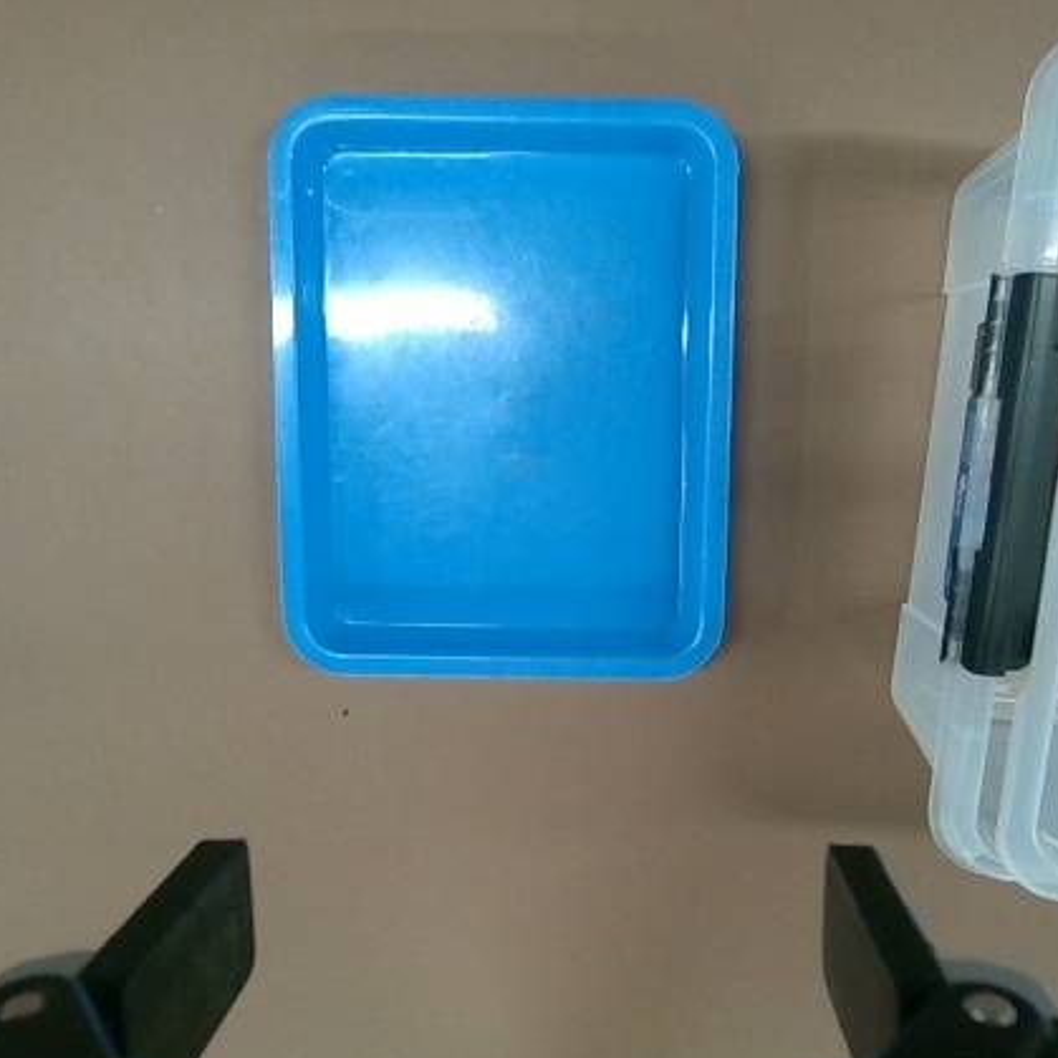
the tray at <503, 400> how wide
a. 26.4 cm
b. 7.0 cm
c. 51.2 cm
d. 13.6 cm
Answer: a.
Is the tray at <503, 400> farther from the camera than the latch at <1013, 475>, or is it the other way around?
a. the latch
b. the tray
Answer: b.
